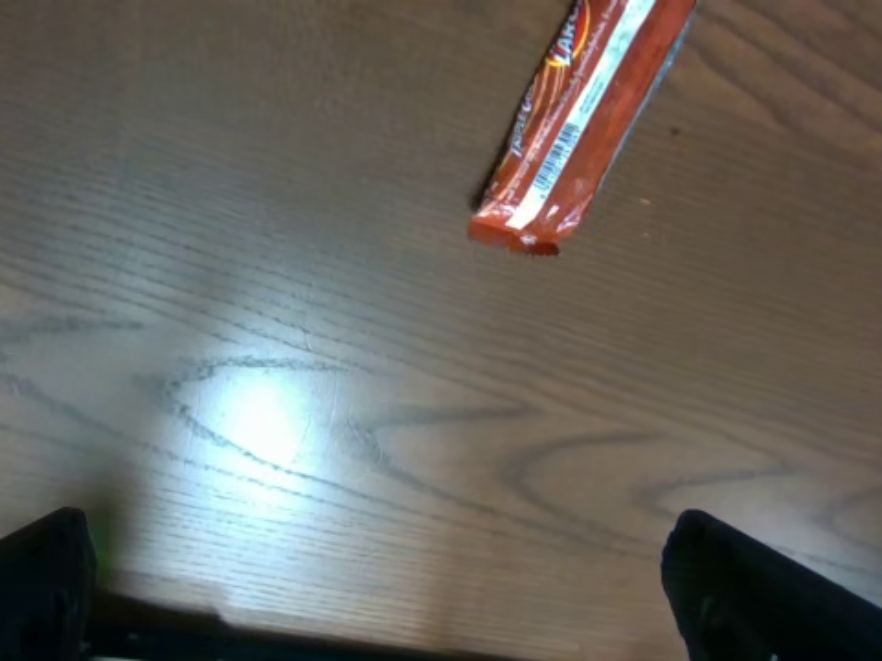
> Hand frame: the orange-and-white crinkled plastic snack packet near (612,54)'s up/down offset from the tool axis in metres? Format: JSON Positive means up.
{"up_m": 0.067}
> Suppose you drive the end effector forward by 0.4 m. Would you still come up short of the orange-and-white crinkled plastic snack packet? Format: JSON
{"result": false}
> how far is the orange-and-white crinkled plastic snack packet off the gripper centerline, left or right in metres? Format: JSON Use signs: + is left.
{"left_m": -0.101}
